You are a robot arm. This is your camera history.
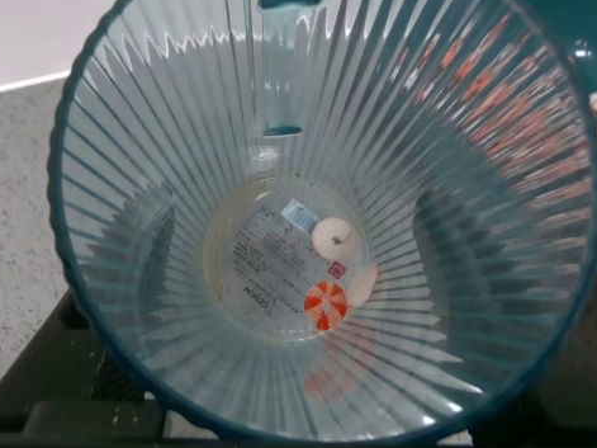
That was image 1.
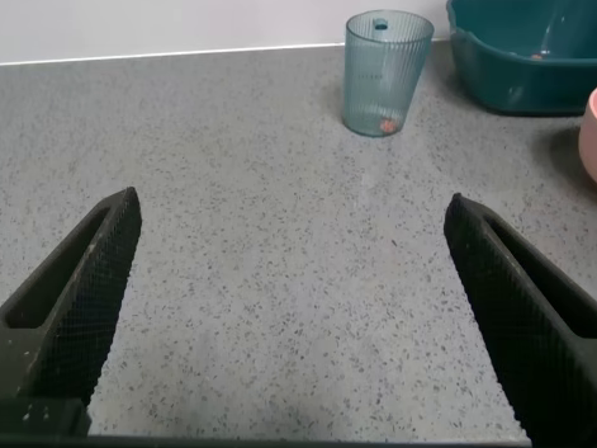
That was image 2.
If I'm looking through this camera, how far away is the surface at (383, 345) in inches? 11.5in.
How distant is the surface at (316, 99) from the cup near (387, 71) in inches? 5.3in.
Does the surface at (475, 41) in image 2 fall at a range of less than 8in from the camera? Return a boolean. False
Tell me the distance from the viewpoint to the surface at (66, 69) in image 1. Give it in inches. 13.3in.
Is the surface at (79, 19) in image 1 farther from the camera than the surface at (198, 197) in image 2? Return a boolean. False
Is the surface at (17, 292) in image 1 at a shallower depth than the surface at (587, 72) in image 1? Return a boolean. True
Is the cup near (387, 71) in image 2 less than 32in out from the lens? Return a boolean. True
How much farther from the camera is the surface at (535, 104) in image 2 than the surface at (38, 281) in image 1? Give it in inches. 7.6in.
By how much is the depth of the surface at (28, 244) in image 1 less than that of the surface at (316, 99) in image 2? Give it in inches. 9.1in.
